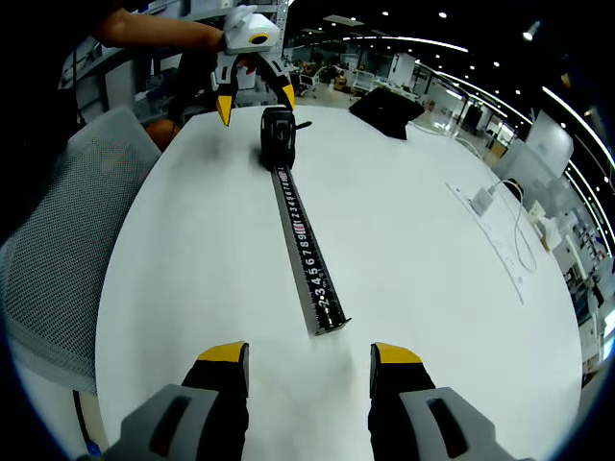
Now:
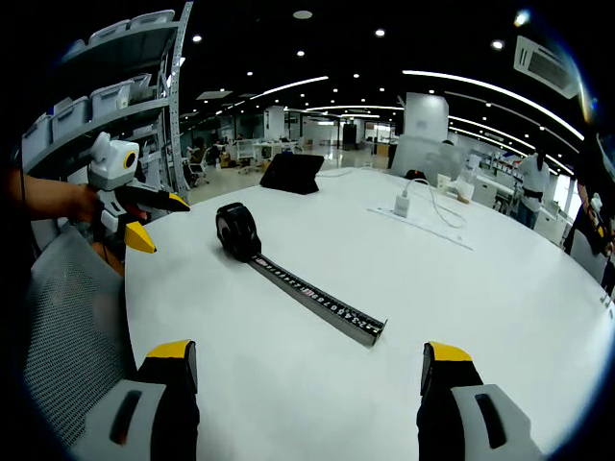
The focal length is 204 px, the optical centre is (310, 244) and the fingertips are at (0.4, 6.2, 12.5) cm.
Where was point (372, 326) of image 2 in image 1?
[331, 313]
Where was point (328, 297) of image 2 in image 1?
[314, 245]
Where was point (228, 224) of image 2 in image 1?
[265, 125]
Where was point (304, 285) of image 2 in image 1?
[302, 219]
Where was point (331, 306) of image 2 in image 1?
[307, 258]
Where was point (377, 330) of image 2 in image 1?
[332, 322]
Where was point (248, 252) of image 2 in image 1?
[275, 160]
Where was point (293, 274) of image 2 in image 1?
[302, 202]
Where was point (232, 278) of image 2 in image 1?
[245, 180]
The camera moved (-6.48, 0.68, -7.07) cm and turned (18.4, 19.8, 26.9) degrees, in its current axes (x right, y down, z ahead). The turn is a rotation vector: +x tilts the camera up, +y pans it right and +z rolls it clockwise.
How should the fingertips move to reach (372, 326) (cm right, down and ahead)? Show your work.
In image 1: (331, 313)
Lens distortion: too large to triangulate
Estimated depth ≈ 19.9 cm
Right of the camera ≈ 6.7 cm
Down from the camera ≈ 8.8 cm
From the fingertips = (right, down, depth) - fingertips = (6.7, 8.8, 19.9) - (0.4, 6.2, 12.5) = (6.3, 2.6, 7.4) cm
Between the fingers? no
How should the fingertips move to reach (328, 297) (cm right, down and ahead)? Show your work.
In image 1: (314, 245)
Lens distortion: small
Corrected for the turn = (314, 245) rotated by (-18.4, -19.8, -26.9) degrees = (258, 329)
Shift in x = 258 - 328 = -70 px
Pixels from centre = 258 - 310 = -52 px
Depth = (focal length * move right - pixels from centre * move ahead) / shift = (204 * (-6.48) - (-52) * (-7.07)) / (-70) = (-1321.92 - 367.64) / (-70) = -1689.56 / (-70) = 24.1 cm
Right of the camera ≈ 2.2 cm
Down from the camera ≈ 6.4 cm
From the fingertips = (right, down, depth) - fingertips = (2.2, 6.4, 24.1) - (0.4, 6.2, 12.5) = (1.8, 0.2, 11.6) cm
Between the fingers? no
